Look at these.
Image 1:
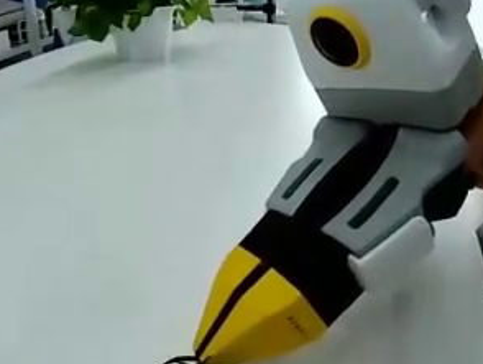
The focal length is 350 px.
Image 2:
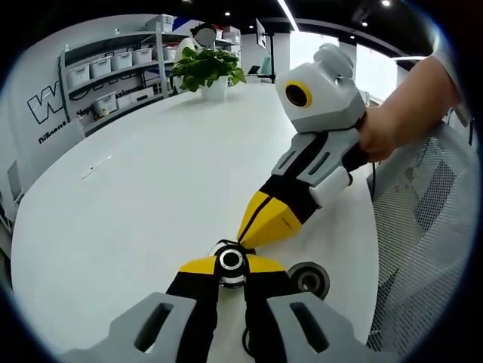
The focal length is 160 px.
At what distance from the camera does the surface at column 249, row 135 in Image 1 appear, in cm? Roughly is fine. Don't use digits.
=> Thirty-seven centimetres
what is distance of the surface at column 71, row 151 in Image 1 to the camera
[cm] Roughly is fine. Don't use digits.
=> Thirty-three centimetres
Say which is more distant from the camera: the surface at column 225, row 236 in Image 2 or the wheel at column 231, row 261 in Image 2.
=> The surface at column 225, row 236 in Image 2
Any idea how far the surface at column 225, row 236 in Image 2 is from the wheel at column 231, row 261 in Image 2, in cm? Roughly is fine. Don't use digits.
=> Four centimetres
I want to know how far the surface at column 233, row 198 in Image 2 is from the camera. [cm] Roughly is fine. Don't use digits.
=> Twenty centimetres
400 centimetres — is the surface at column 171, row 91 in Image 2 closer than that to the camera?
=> Yes
